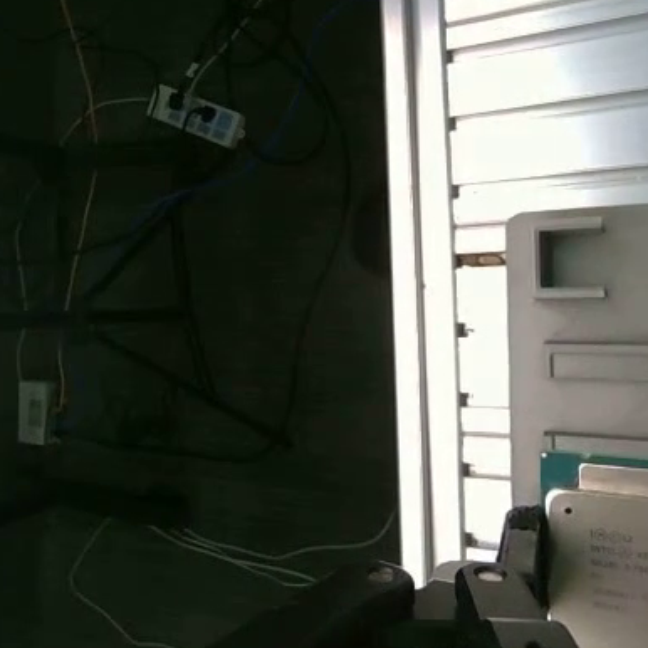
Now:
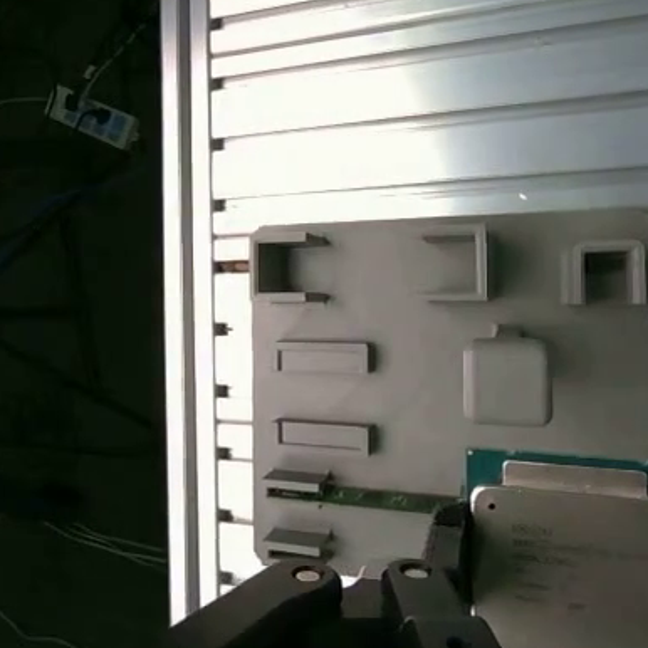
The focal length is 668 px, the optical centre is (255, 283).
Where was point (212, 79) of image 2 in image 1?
[446, 51]
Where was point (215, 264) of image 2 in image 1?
[456, 257]
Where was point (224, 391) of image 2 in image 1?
[464, 400]
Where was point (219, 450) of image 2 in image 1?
[462, 466]
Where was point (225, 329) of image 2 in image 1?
[465, 330]
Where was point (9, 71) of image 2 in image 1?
[109, 72]
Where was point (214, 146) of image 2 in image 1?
[449, 125]
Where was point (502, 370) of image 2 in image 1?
out of view
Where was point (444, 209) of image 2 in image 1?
out of view
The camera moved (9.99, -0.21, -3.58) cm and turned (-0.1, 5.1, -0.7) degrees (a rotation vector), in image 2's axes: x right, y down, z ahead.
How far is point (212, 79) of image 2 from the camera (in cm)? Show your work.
Match in image 1: (446, 51)
Lens distortion: small
Corrected for the turn = (446, 51) rotated by (0.1, -5.1, 0.7) degrees = (386, 57)
Parallax in x = 386 - 212 = 174 px
Pixels from centre = 386 - 255 = 131 px
Depth = (focal length * move right - pixels from centre * move ahead) / parallax = (668 * 9.99 - 131 * (-3.58)) / 174 = (6673.32 - (-468.98)) / 174 = 7142.3 / 174 = 41.0 cm
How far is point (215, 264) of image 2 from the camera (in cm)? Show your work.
Match in image 1: (456, 257)
Lens distortion: small
Corrected for the turn = (456, 257) rotated by (0.1, -5.1, 0.7) degrees = (393, 258)
Parallax in x = 393 - 215 = 178 px
Pixels from centre = 393 - 255 = 138 px
Depth = (focal length * move right - pixels from centre * move ahead) / parallax = (668 * 9.99 - 138 * (-3.58)) / 178 = (6673.32 - (-494.04)) / 178 = 7167.36 / 178 = 40.3 cm
